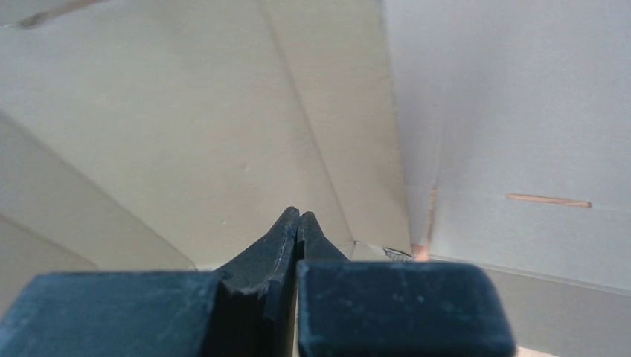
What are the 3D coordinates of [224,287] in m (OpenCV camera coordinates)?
(-0.011, 0.014, 0.041)

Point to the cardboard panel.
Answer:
(223, 112)

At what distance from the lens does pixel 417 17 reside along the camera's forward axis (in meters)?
0.358

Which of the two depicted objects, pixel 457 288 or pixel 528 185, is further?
pixel 528 185

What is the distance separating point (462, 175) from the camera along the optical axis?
0.983 ft

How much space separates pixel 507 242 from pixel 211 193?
25.9 cm

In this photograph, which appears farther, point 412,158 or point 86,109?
point 412,158

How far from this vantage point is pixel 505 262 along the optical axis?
0.885ft

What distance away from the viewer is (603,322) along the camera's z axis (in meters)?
0.239

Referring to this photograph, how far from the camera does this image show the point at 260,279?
7.1 centimetres

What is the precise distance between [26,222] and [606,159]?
1.539 ft

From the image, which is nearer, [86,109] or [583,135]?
[86,109]

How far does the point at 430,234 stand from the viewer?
0.972ft

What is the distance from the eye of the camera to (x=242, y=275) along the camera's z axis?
74 millimetres

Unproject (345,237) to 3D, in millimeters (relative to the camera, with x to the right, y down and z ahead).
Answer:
(33, 60, 312)

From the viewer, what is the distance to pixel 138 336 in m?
0.030

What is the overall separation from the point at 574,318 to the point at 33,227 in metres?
0.428
